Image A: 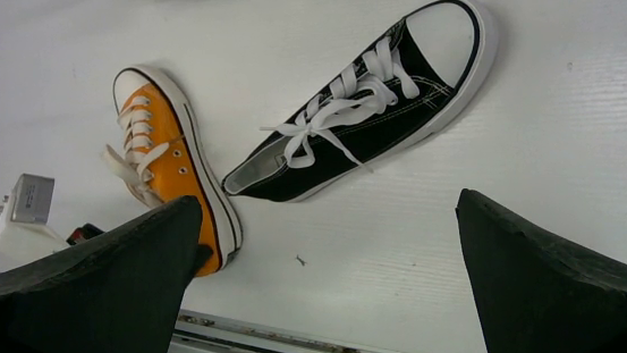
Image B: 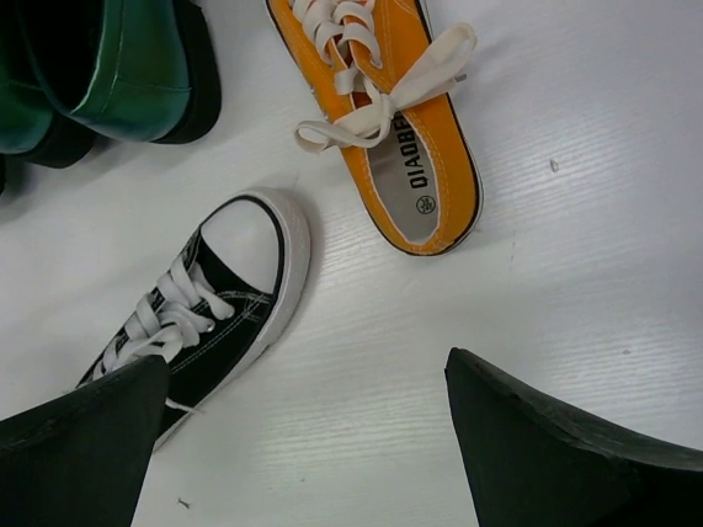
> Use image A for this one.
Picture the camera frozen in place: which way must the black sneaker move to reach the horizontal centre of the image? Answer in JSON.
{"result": "left"}
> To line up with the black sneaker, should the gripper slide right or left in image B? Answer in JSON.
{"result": "left"}
